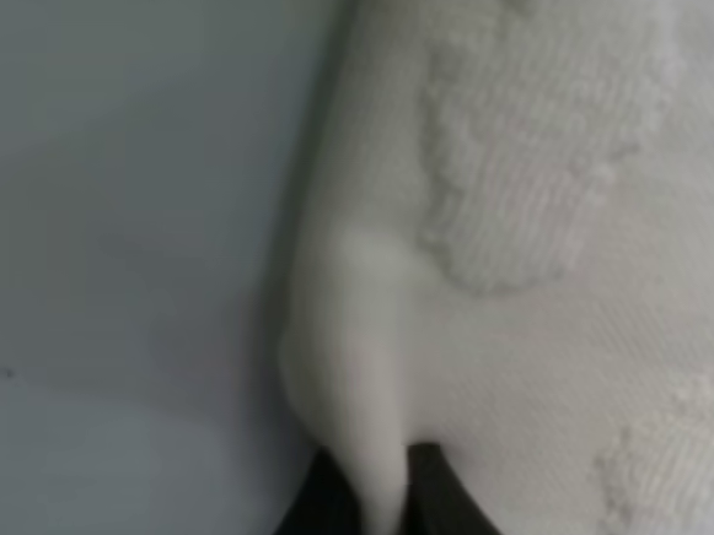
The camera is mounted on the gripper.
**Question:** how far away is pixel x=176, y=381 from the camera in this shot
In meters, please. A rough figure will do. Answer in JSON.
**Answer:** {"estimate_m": 0.11}

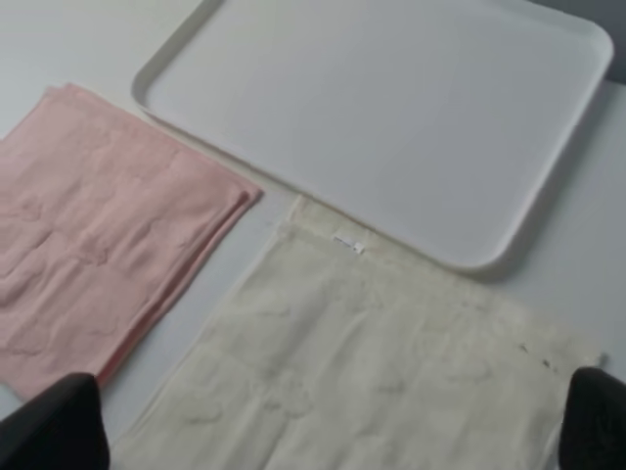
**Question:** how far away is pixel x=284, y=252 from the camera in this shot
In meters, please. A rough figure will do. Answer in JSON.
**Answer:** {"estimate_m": 0.48}

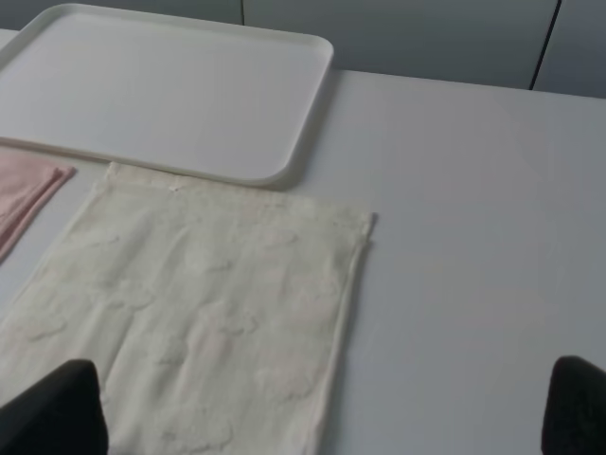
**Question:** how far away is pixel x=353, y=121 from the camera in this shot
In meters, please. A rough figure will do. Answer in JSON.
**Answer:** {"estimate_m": 0.59}

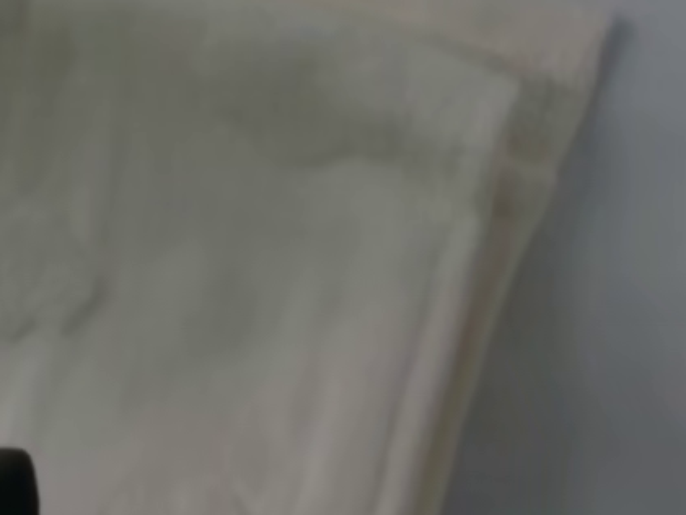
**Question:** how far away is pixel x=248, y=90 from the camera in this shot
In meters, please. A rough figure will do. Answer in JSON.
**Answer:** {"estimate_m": 0.19}

